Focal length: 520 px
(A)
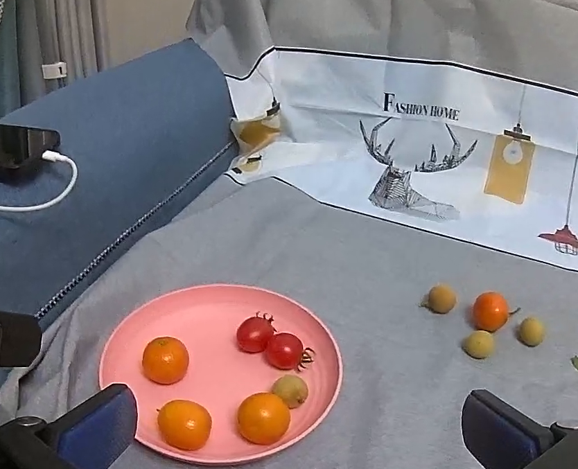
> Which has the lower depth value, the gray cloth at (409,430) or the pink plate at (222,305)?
gray cloth
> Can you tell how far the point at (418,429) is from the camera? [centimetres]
38.9
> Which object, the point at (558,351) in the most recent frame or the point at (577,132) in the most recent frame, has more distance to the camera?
point at (577,132) in the most recent frame
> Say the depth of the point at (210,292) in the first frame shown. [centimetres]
49.4
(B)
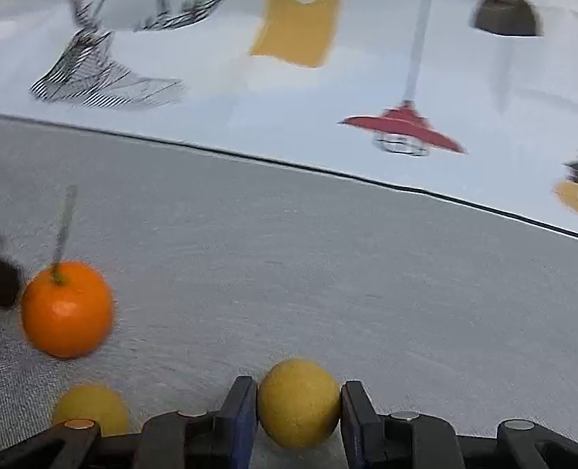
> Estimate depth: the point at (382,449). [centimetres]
9.8
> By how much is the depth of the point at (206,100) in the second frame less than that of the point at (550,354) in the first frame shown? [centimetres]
11.1
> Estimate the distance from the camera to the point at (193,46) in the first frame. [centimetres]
79.4
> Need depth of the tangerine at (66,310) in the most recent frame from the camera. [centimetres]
18.6
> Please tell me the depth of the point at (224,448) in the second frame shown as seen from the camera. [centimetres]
9.5
